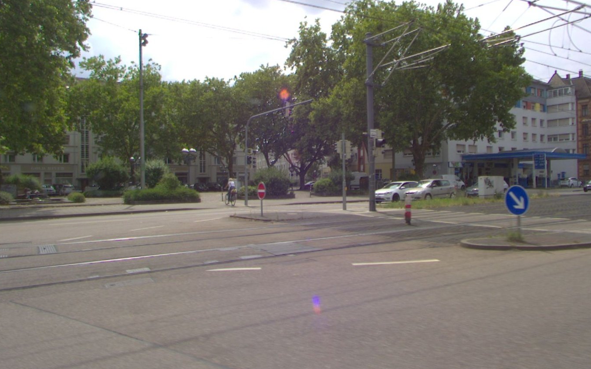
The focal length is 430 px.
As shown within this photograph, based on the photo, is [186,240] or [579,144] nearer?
[186,240]

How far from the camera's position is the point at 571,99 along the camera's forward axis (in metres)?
79.1

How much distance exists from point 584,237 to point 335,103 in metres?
34.9

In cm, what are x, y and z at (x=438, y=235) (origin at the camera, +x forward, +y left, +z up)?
(1063, -354, -121)

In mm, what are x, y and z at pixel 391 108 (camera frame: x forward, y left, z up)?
(40928, -9246, 7088)

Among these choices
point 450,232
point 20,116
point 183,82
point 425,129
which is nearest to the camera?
point 450,232

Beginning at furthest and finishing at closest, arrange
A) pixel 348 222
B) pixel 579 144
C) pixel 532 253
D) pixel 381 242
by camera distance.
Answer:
1. pixel 579 144
2. pixel 348 222
3. pixel 381 242
4. pixel 532 253

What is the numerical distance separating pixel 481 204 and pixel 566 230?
11.9 m

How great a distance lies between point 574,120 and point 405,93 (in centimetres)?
5572

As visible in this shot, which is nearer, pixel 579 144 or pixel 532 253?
pixel 532 253

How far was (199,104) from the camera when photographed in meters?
60.2

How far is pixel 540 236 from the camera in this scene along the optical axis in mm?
9780

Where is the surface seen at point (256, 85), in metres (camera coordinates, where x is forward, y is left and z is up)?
(66.21, 6.10, 14.82)

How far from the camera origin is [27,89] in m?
24.7

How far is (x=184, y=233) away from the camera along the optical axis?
11.8 metres

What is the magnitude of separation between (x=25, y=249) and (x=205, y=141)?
212 ft

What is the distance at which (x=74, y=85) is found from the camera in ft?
190

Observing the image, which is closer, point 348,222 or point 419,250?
point 419,250

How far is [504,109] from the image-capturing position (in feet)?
134

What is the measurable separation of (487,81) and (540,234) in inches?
1323

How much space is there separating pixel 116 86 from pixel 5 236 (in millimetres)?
50405

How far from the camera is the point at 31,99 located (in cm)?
2751

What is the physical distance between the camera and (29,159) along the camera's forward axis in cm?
6968
